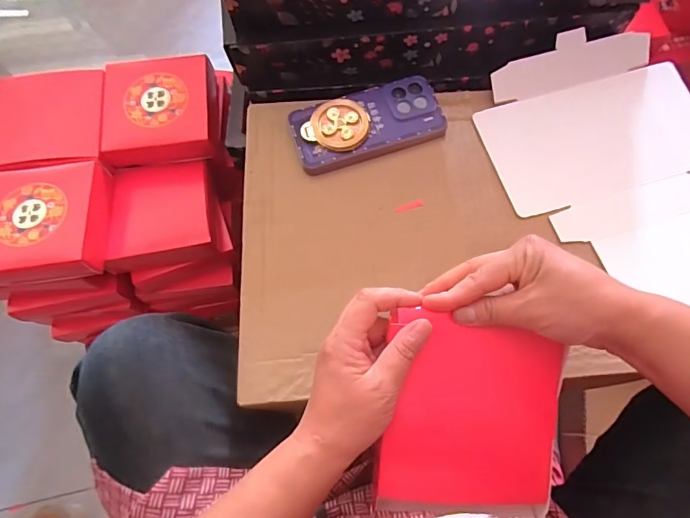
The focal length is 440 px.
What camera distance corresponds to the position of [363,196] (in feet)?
1.39

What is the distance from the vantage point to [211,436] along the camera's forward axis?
1.171 feet

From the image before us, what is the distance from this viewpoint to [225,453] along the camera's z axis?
362 mm

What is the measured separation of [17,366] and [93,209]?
1.504 feet

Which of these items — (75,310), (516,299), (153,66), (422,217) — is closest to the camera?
(516,299)

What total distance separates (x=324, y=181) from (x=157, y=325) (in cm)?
19.7

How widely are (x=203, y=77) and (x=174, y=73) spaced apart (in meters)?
0.04

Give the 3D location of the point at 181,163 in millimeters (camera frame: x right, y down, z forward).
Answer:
(-213, -127, 597)

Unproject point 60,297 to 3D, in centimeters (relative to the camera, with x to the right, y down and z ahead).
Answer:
(-38.8, 5.3, 63.4)

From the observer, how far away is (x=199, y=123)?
0.56 m

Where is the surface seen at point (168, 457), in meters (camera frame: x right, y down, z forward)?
(-0.132, 0.150, 0.343)

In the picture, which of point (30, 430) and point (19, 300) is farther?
point (30, 430)

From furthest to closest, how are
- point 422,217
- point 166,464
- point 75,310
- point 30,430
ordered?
point 30,430, point 75,310, point 422,217, point 166,464

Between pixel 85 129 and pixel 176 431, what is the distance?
1.781ft

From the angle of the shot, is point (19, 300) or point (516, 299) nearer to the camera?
point (516, 299)

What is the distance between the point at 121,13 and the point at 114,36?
0.07 metres

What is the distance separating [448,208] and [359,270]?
10.4cm

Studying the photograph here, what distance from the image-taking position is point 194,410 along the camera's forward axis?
14.03 inches

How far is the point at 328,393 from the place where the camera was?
0.29 metres

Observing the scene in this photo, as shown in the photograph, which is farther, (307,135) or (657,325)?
(307,135)

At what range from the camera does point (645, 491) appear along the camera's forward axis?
0.36 meters

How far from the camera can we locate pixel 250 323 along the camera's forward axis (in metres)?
0.38

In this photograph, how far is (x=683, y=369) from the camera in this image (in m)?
0.24
